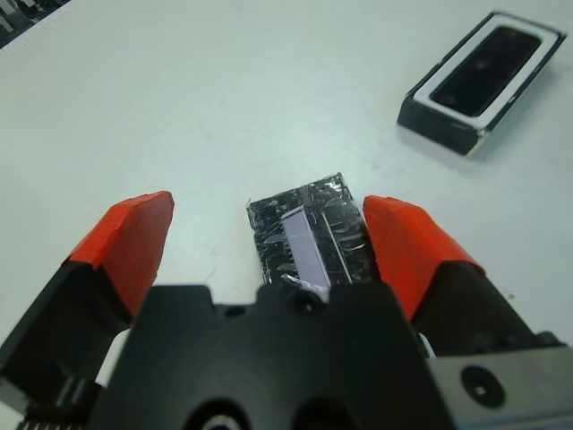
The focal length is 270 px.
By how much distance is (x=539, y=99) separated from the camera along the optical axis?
15.8 cm

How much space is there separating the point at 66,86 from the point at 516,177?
0.409 metres

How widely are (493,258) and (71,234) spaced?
26.7 cm

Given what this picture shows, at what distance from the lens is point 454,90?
15.0 centimetres

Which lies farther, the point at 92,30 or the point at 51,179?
the point at 92,30

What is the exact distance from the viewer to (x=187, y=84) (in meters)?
0.243

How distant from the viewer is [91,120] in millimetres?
255

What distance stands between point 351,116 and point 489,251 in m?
0.116

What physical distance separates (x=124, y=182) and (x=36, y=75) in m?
0.263

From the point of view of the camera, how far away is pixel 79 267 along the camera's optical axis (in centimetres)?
7.0

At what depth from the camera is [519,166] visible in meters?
0.145

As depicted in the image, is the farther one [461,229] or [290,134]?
[290,134]

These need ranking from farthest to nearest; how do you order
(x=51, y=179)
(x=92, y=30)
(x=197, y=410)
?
1. (x=92, y=30)
2. (x=51, y=179)
3. (x=197, y=410)

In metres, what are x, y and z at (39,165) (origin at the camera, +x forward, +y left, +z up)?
(0.246, 0.212, 0.055)

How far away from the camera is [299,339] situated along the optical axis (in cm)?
4.9

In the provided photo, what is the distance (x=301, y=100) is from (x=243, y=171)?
0.072 metres

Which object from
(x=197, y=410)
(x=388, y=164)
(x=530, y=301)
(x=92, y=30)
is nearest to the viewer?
(x=197, y=410)

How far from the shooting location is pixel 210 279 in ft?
0.524

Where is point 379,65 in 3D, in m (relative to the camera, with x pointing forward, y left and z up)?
(0.201, -0.082, 0.119)

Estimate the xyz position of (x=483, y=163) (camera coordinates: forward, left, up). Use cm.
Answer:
(15.0, -12.1, 3.5)

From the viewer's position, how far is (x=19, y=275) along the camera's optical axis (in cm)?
19.6

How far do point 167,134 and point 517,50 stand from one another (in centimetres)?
24.2

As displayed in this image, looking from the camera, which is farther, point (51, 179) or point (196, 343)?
point (51, 179)
